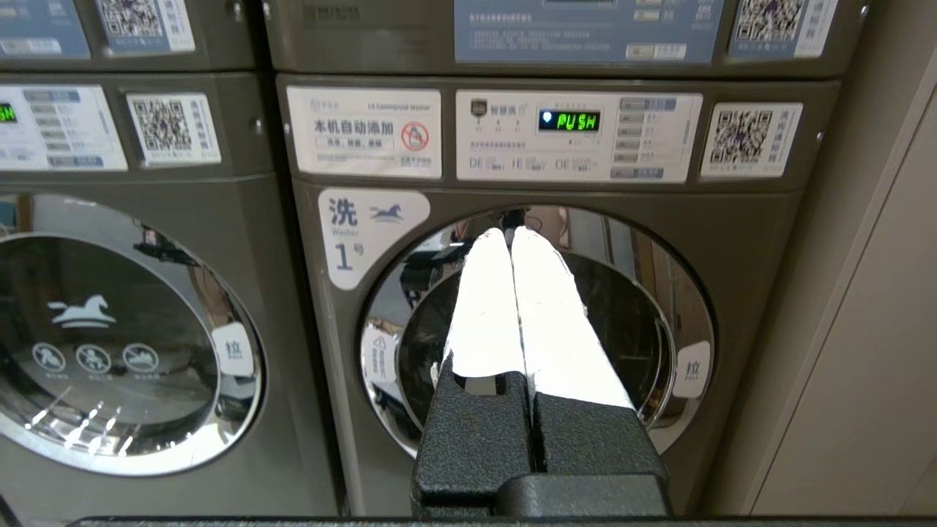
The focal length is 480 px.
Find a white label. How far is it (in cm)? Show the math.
Location: (366, 130)
Opposite edges: (293, 130), (440, 134)
Apparent size = sqrt((440 - 293)**2 + (134 - 130)**2) = 147 px
Physical size ~ 18.6 cm
Depth = focal length * physical size / apparent size = 480 * 18.6 / 147 = 60.7 cm
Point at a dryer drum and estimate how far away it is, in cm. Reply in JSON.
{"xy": [639, 290], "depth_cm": 66.2}
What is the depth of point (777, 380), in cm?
75.8
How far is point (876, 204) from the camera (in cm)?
59.7
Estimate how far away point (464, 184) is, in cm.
59.3
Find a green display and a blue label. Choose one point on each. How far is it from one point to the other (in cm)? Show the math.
Green display: at (558, 121), depth ~ 55.2 cm
Blue label: at (542, 31), depth ~ 50.7 cm
Offset across the image ~ 8.7 cm
Depth offset = 55.2 - 50.7 = 4.5 cm
Straight-line distance = sqrt(offset across the image**2 + depth offset**2) = sqrt(8.7**2 + 4.5**2) = 9.8 cm
